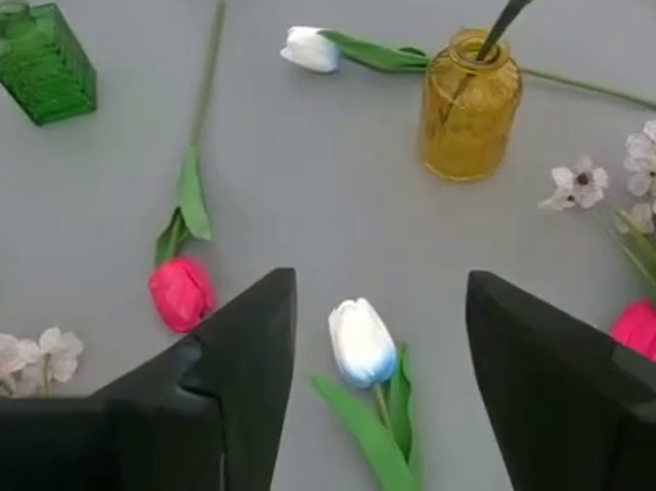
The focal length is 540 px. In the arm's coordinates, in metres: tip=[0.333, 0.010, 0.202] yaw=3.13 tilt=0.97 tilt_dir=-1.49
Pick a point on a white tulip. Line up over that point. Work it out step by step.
White tulip: at (363, 345)
Going straight down, the gripper lands at: (405, 453)
Error right in the picture: about -0.019 m
Error up in the picture: about 0.051 m
Picture right, in the arm's axes = (cos(yaw), sin(yaw)) = (cos(3.13), sin(3.13)) = (-1.000, 0.012)
Picture up, in the arm's axes = (-sin(yaw), cos(yaw)) = (-0.012, -1.000)
Move = error right * picture right + error up * picture up = -0.019 * (-1.000, 0.012) + 0.051 * (-0.012, -1.000) = (0.018, -0.051) m
Target = tip + move = (0.333, 0.010) + (0.018, -0.051) = (0.351, -0.041) m
Length of the move = sqrt(0.018^2 + (-0.051)^2) = 0.054 m
Lined up to begin with (within 0.02 m)? 0.054 >= 0.02, so no
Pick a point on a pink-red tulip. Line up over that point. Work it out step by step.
Pink-red tulip: at (641, 328)
Going straight down, the gripper lands at: (405, 453)
Error right in the picture: about 0.132 m
Error up in the picture: about 0.060 m
Picture right, in the arm's axes = (cos(yaw), sin(yaw)) = (cos(3.13), sin(3.13)) = (-1.000, 0.012)
Picture up, in the arm's axes = (-sin(yaw), cos(yaw)) = (-0.012, -1.000)
Move = error right * picture right + error up * picture up = 0.132 * (-1.000, 0.012) + 0.060 * (-0.012, -1.000) = (-0.133, -0.058) m
Target = tip + move = (0.333, 0.010) + (-0.133, -0.058) = (0.200, -0.048) m
Length of the move = sqrt((-0.133)^2 + (-0.058)^2) = 0.145 m
Lined up to begin with (within 0.02 m)? 0.145 >= 0.02, so no
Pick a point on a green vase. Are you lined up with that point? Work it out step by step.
Green vase: at (38, 61)
Going straight down, the gripper lands at: (405, 453)
Error right in the picture: about -0.243 m
Error up in the picture: about 0.248 m
Picture right, in the arm's axes = (cos(yaw), sin(yaw)) = (cos(3.13), sin(3.13)) = (-1.000, 0.012)
Picture up, in the arm's axes = (-sin(yaw), cos(yaw)) = (-0.012, -1.000)
Move = error right * picture right + error up * picture up = -0.243 * (-1.000, 0.012) + 0.248 * (-0.012, -1.000) = (0.240, -0.251) m
Target = tip + move = (0.333, 0.010) + (0.240, -0.251) = (0.573, -0.241) m
Length of the move = sqrt(0.240^2 + (-0.251)^2) = 0.347 m
Lined up (within 0.02 m)? 0.347 >= 0.02, so no
